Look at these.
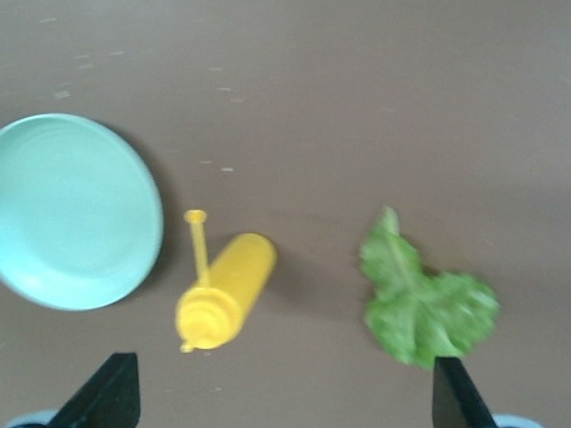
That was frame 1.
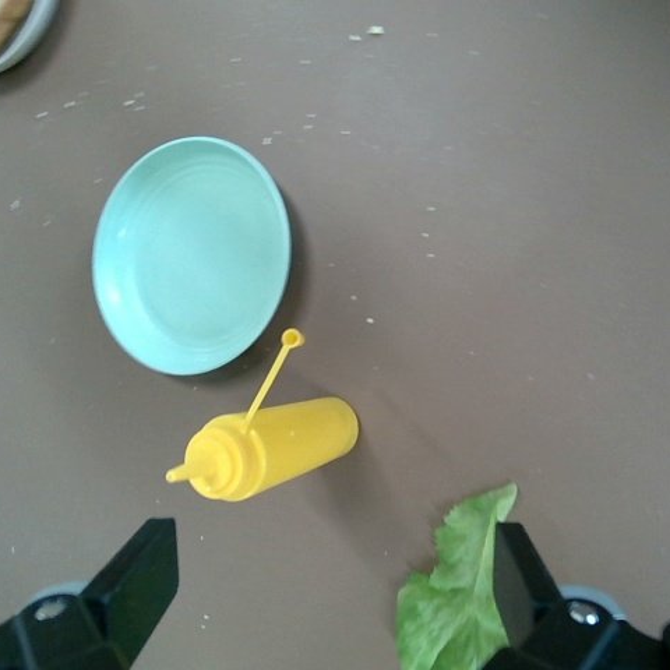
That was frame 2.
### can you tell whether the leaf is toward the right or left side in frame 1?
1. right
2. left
1.

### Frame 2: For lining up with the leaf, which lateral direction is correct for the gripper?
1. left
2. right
2.

